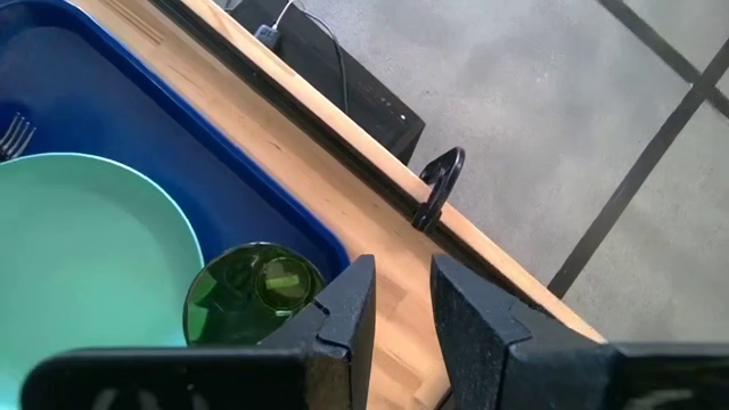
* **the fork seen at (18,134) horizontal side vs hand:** Left
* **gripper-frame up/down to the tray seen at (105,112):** Up: 1.4 centimetres
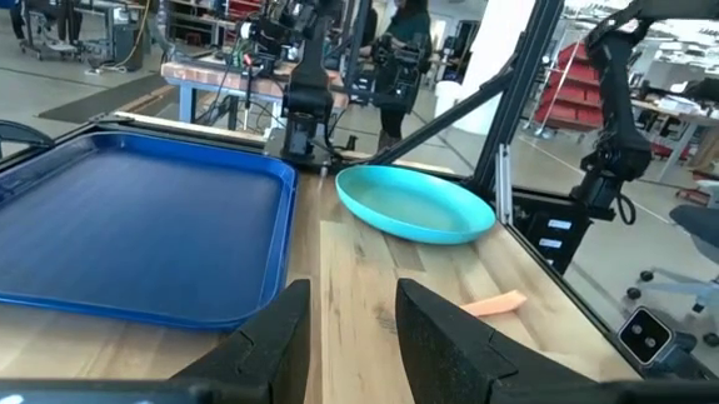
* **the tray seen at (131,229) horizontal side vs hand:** Left
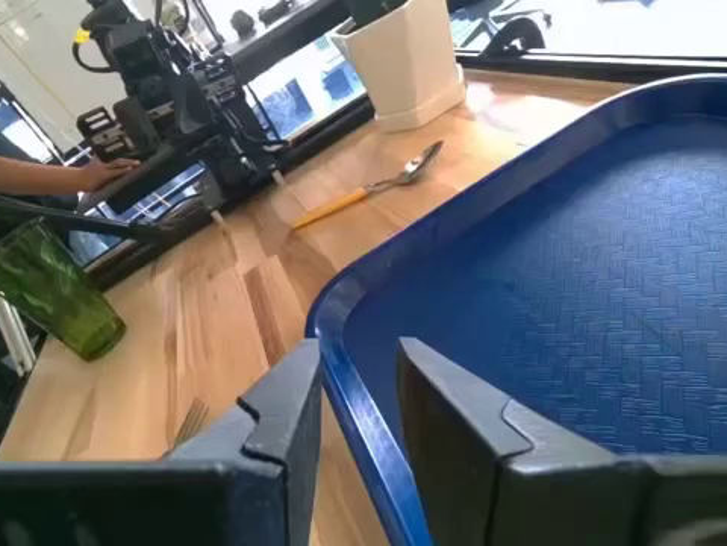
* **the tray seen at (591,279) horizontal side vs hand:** Right
